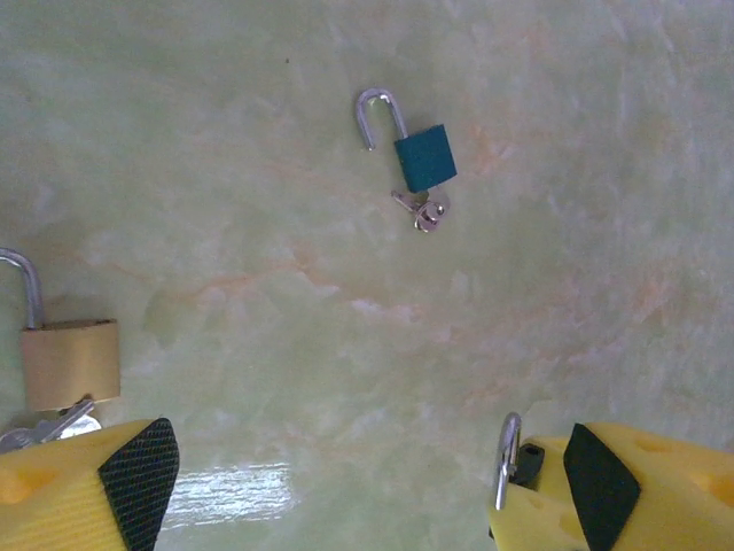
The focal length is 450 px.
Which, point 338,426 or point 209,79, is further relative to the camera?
point 338,426

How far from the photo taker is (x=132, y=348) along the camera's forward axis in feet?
0.50

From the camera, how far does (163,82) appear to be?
0.15 metres

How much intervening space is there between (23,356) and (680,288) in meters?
0.45

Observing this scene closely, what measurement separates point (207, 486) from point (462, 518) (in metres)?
0.15

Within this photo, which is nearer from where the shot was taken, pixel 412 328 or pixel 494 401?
pixel 412 328

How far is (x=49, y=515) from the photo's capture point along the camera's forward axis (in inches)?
2.41

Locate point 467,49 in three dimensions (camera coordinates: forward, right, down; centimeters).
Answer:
(22.1, 4.9, -11.1)

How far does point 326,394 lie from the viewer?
19.6 centimetres

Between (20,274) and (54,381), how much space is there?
1.31 inches

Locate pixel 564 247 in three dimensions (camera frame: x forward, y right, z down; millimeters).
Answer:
(284, 125, -18)

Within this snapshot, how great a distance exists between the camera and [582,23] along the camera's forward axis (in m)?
0.27

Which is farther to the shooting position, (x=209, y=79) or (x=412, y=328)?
(x=412, y=328)

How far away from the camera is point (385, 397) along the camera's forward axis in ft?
0.71

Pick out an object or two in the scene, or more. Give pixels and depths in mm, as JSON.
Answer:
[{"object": "blue padlock", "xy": [424, 156], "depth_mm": 201}]

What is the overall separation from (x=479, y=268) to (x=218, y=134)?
148 mm

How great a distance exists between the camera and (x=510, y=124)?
0.24m

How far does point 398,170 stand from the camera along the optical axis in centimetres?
20.5
